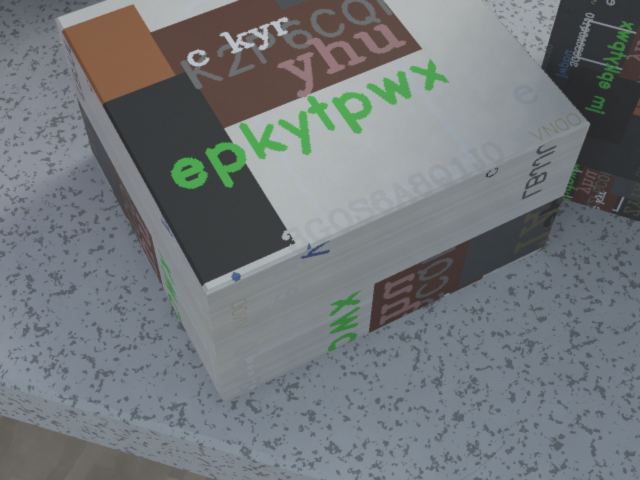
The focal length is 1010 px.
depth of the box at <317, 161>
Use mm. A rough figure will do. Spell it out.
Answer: Two hundred fifty-two millimetres.
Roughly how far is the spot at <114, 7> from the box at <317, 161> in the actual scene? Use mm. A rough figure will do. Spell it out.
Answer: Seventy-seven millimetres.
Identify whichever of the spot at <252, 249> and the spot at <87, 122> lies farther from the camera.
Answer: The spot at <87, 122>.
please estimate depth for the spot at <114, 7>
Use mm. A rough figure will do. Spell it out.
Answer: Two hundred eighty millimetres.
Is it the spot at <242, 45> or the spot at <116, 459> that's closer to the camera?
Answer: The spot at <242, 45>.
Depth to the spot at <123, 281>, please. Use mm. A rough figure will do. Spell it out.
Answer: Three hundred four millimetres.
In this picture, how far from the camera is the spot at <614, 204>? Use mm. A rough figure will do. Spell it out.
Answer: Three hundred sixteen millimetres.
